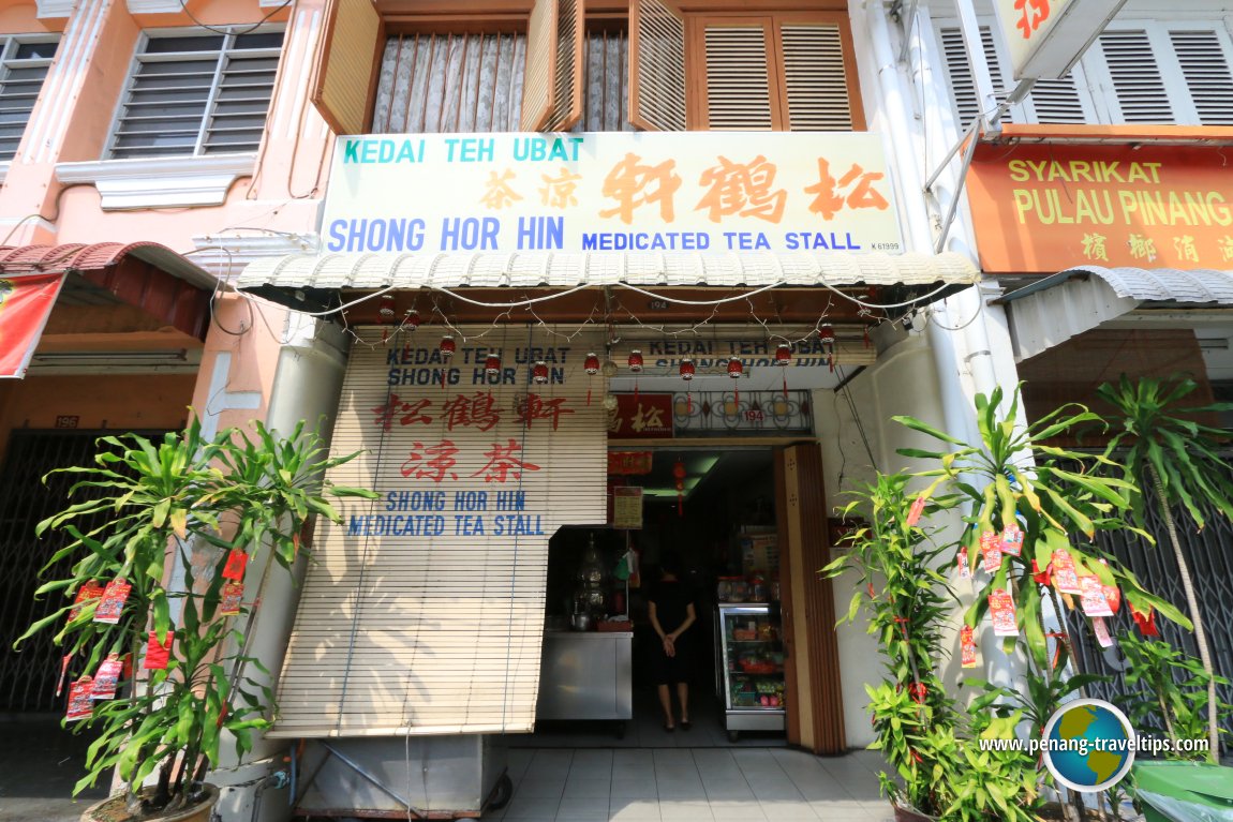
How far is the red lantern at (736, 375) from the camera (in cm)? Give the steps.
Opposite edges: (735, 356), (735, 404)
True span ≈ 38.7 cm
Apparent span = 404 - 356 = 48 px
Focal length ≈ 570 px
Distance from the camera = focal length × true span / apparent span = 570 × 38.7 / 48 = 459.6 cm
